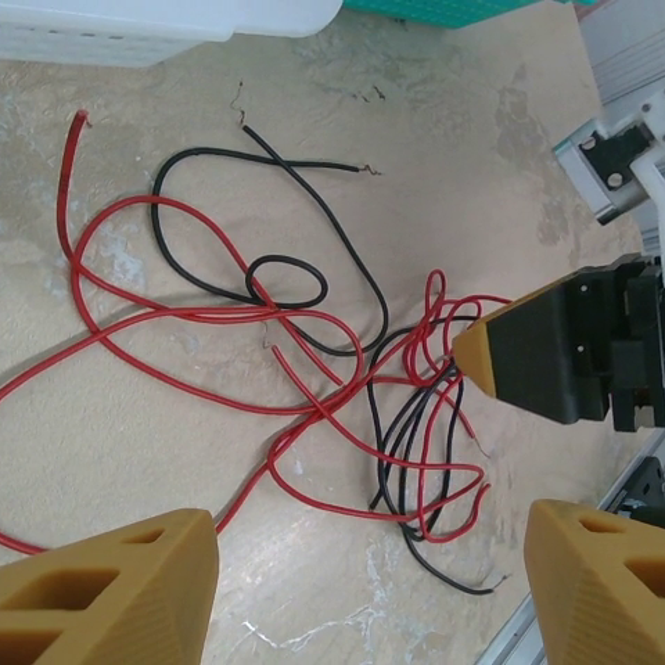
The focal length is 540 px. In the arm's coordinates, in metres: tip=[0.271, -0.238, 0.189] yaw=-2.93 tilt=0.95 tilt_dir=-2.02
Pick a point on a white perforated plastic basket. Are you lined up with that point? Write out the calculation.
White perforated plastic basket: pixel (45, 24)
Spot straight below the gripper: (93, 487)
Offset right in the image ≈ -0.053 m
Offset up in the image ≈ 0.126 m
Image right, in the arm's axes = (cos(yaw), sin(yaw)) = (cos(-2.93), sin(-2.93)) = (-0.978, -0.210)
Image up, in the arm's axes = (-sin(yaw), cos(yaw)) = (0.210, -0.978)
Move = offset right × image right + offset up × image up = -0.053 × (-0.978, -0.210) + 0.126 × (0.210, -0.978) = (0.078, -0.112) m
Target = tip + move = (0.271, -0.238) + (0.078, -0.112) = (0.349, -0.350) m
Length of the move = √(0.078² + (-0.112)²) = 0.136 m
Lined up (within 0.02 m)? 0.136 ≥ 0.02, so no
